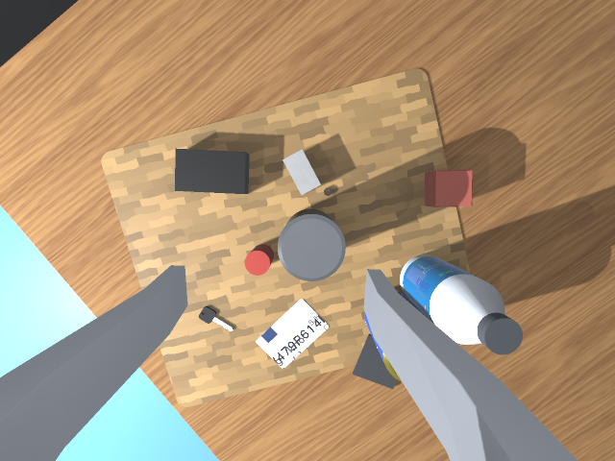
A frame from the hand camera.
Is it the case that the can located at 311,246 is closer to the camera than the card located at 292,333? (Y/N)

Y

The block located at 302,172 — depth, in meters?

0.430

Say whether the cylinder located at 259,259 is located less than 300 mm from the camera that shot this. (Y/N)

N

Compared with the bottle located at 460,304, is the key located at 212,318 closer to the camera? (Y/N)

N

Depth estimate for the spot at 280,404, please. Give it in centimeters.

49.2

